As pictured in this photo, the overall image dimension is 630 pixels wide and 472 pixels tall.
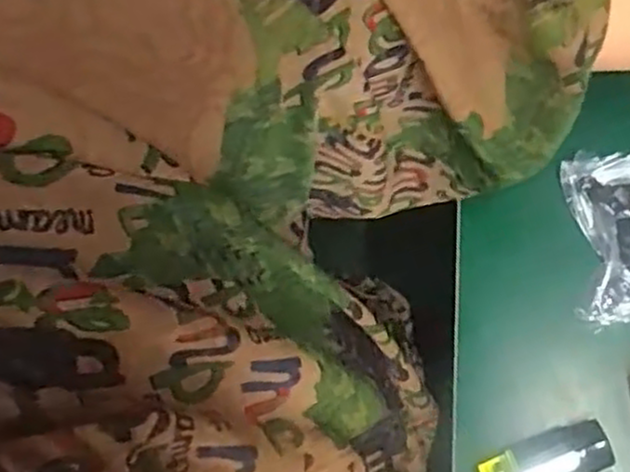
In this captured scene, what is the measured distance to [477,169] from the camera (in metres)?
0.392

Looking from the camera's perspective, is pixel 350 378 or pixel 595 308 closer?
pixel 350 378

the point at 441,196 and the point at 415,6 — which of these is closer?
the point at 415,6

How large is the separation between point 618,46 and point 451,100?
3.81 inches

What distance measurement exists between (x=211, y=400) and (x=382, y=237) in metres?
0.547

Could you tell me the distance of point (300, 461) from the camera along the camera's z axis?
0.303 m

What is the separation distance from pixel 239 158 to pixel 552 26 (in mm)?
144

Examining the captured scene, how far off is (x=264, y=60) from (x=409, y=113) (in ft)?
0.430

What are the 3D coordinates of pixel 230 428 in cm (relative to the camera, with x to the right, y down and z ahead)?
(-2.9, 6.8, 28.1)

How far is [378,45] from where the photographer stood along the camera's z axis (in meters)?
0.304

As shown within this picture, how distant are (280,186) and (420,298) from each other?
499 millimetres

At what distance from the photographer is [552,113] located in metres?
0.335

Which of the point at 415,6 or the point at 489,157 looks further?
the point at 489,157

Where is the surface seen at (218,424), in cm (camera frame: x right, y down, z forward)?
(-3.2, 6.5, 27.6)

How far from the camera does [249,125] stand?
0.290m

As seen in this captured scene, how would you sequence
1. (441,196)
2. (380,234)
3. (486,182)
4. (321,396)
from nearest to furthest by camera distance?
1. (321,396)
2. (486,182)
3. (441,196)
4. (380,234)

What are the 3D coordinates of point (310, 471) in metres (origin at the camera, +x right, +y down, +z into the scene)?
(0.000, 0.093, 0.307)

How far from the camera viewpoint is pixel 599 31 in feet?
1.085

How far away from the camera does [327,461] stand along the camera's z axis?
31.7cm

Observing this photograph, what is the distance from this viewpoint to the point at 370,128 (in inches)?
13.09

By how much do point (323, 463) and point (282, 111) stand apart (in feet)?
0.474

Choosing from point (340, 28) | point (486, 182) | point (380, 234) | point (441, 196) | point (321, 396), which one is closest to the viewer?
point (340, 28)

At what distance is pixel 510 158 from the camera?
35.0 centimetres
